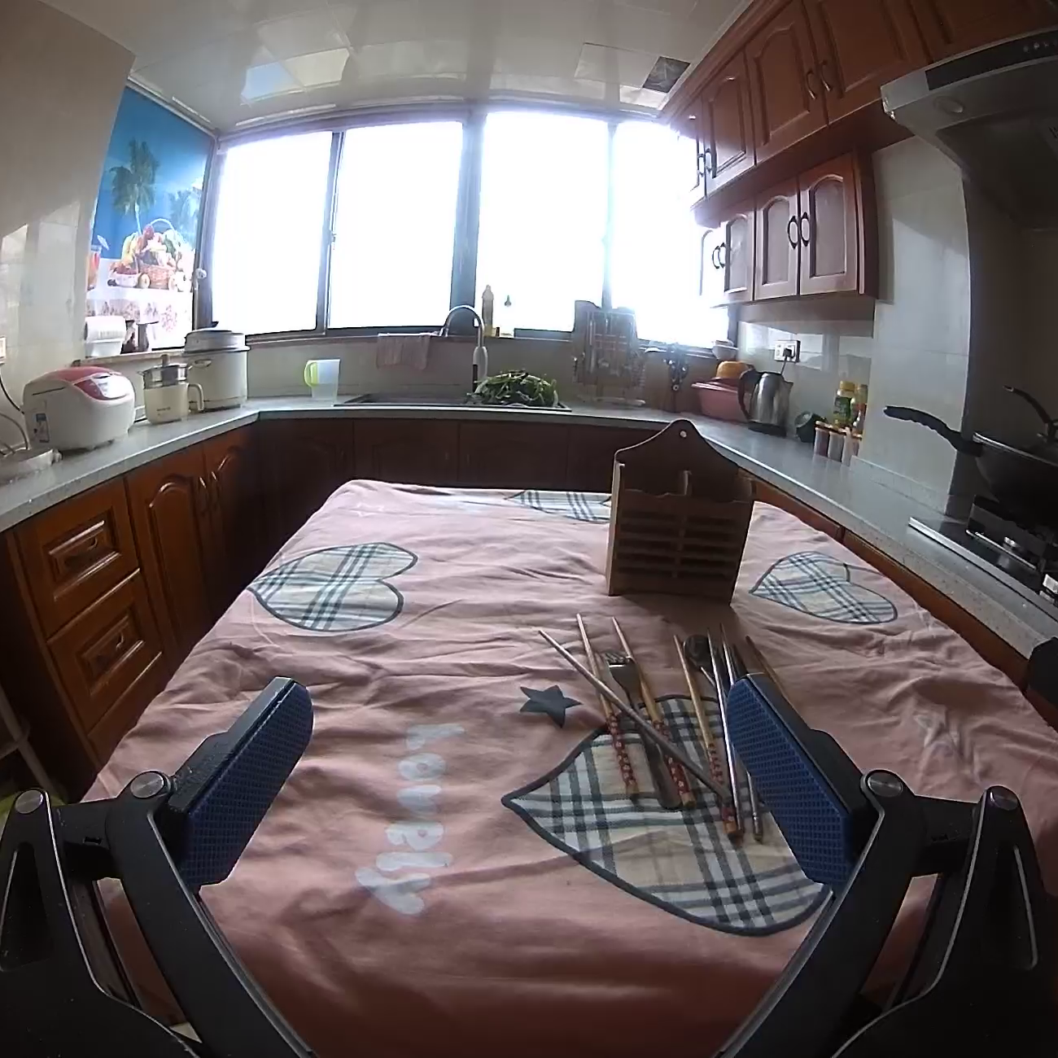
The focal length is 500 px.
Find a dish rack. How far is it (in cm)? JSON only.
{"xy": [683, 504], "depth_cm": 48.7}
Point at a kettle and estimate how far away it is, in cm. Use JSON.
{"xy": [764, 391], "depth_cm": 158.8}
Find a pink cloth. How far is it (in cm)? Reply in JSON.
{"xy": [497, 949], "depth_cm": 16.7}
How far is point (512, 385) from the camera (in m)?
1.79
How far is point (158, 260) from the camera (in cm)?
155.5
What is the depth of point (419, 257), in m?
2.07
